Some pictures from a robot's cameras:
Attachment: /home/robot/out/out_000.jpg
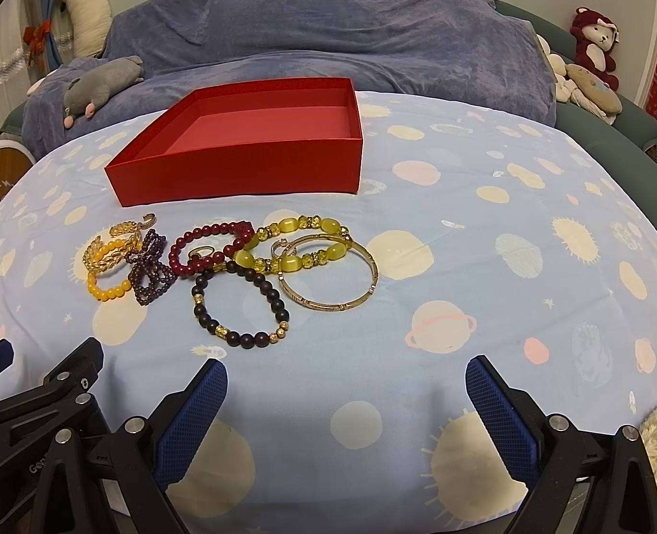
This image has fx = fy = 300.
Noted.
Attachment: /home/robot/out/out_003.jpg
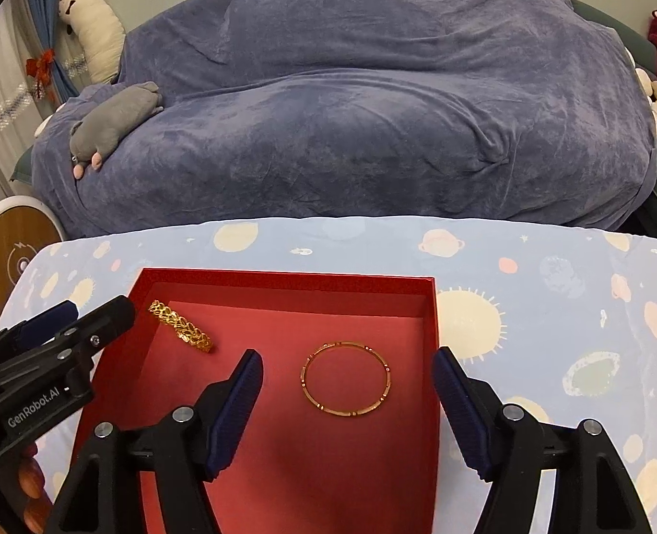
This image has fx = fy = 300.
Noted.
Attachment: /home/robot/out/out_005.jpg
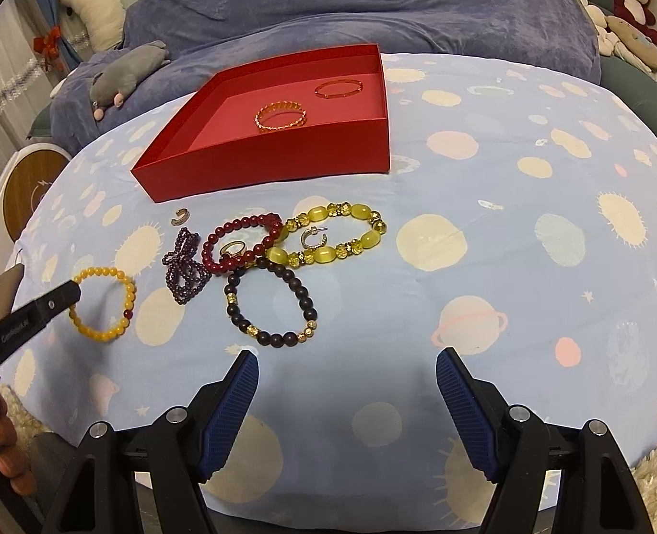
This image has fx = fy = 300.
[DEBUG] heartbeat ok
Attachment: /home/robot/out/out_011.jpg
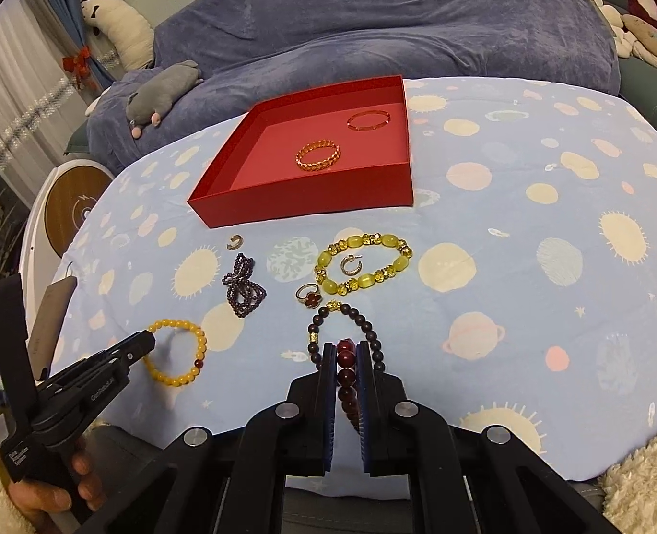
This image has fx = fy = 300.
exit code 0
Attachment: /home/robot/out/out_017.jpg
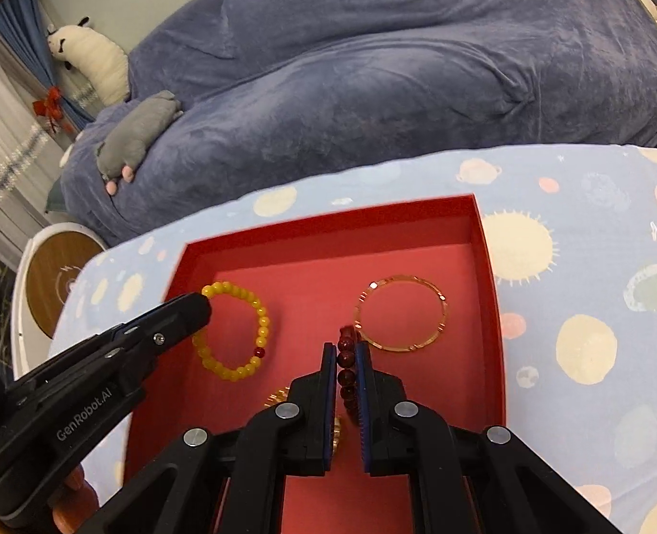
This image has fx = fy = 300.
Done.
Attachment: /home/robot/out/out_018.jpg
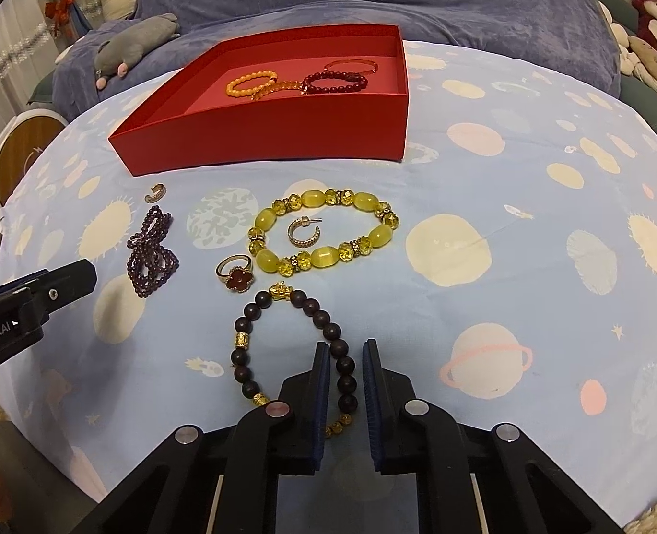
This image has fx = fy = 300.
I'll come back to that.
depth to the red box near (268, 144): 19 cm.
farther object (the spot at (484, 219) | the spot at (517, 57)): The spot at (517, 57).
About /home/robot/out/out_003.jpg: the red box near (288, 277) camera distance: 20 cm.
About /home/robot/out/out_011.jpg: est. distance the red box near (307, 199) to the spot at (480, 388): 22 cm.
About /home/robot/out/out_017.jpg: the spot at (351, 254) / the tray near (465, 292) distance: 9 cm.
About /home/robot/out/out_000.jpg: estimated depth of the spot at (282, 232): 22 cm.
